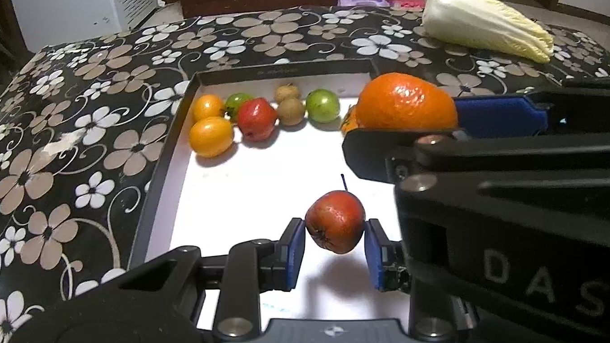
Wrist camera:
Suppose both were swapped for identical balls at the same spots. Which ball would appear larger, the pale napa cabbage or the orange located at <397, 100>? Answer: the orange
Which way, left or right in the image, would the red fruit located at <334, 220> be shoved if the pale napa cabbage were pushed straight into it? Answer: left
Suppose the picture is reflected across a vertical line. Would the pale napa cabbage then sit to the left or right of the red fruit located at <334, 220>? Answer: left
Which side border of the image, right or left, has less space between it and the orange located at <397, 100>? Answer: right
If the picture were mirrored top-to-bottom, would the orange located at <397, 100> then sit nearer the top edge than the pale napa cabbage? Answer: yes
If the picture were flipped upside down, would the orange located at <397, 100> be above the pale napa cabbage? Answer: yes
